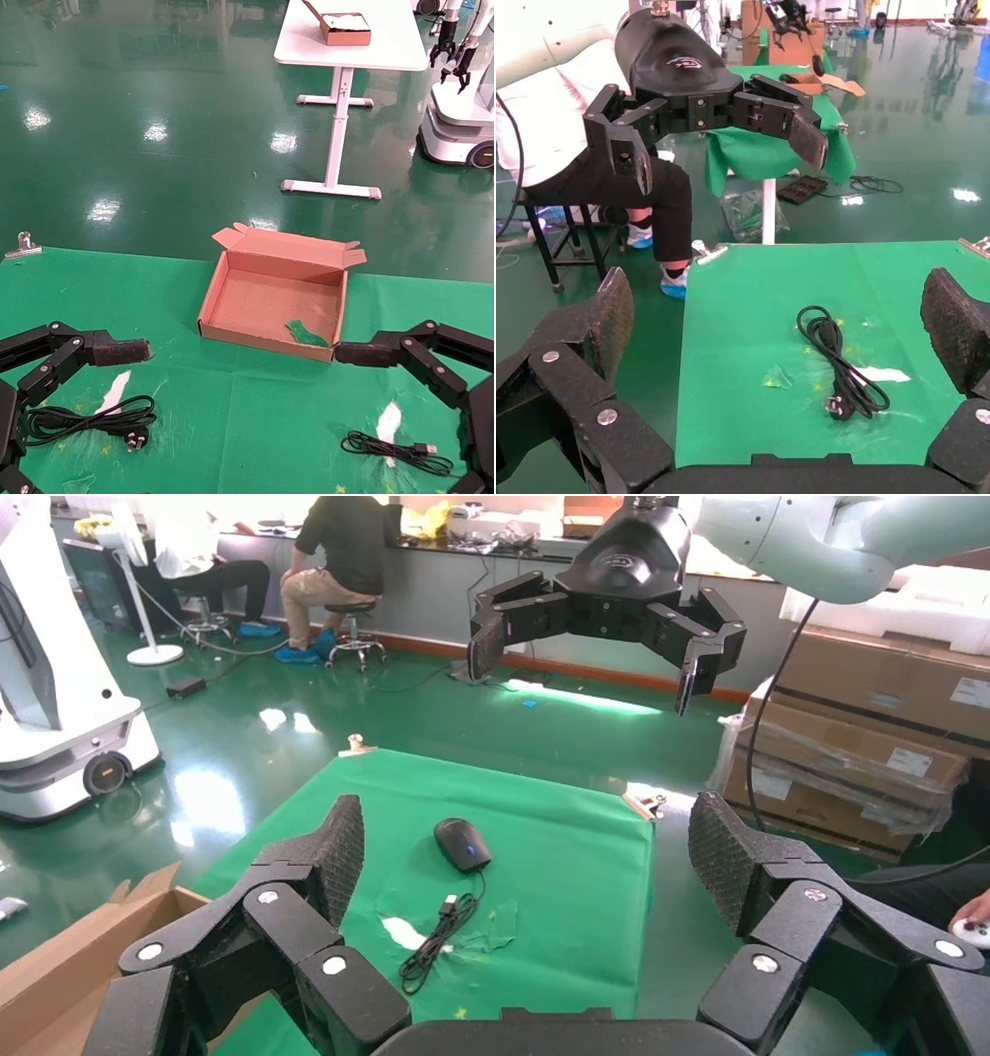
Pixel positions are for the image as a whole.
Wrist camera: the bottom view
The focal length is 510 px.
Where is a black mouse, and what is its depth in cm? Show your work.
Position in the image: (463, 842)
Edge pixels: (445, 857), (480, 832)
Size in the image = √((480 − 445)² + (857 − 832)²) = 43 px
Actual size ≈ 5.9 cm
Distance from the camera = focal length × actual size / size in the image = 510 × 5.9 / 43 = 70.0 cm
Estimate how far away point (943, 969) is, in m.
0.09
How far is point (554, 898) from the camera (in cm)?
65.4
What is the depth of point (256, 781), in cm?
197.2
